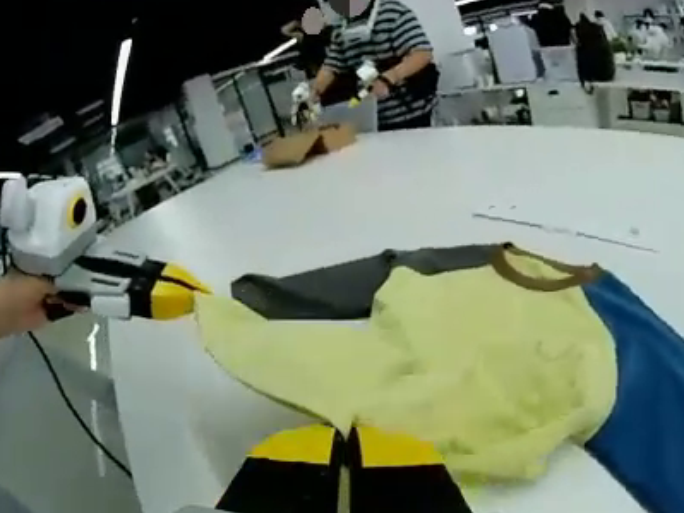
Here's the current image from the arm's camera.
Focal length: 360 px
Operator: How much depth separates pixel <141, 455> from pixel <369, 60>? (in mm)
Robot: 1109 mm
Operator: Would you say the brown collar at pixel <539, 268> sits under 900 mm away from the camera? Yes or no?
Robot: yes
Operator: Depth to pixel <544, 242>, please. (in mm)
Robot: 417 mm
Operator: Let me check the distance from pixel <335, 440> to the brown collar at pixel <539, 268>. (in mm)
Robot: 354 mm
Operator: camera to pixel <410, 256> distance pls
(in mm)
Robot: 486 mm
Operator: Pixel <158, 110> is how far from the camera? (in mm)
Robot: 4771 mm
